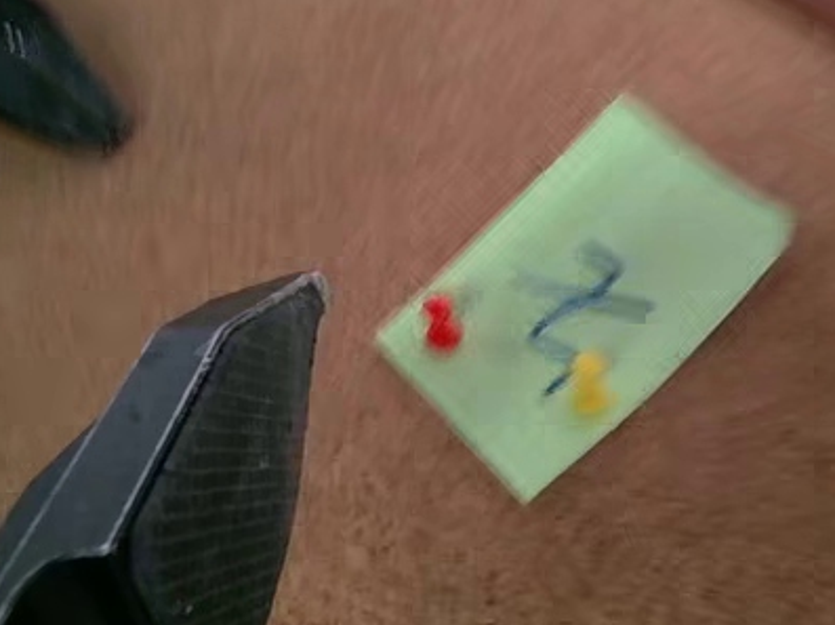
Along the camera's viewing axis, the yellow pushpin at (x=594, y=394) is 6.3 in out.
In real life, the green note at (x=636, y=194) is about 3.1 in long.
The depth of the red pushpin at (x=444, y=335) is 6.8 in.
